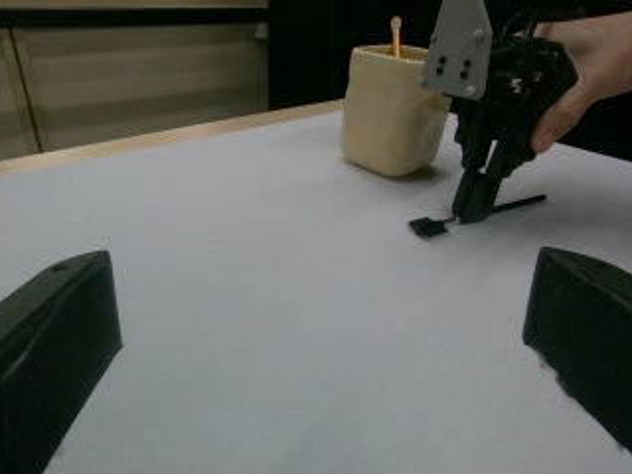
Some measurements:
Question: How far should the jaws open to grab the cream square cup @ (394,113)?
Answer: 9.8 cm

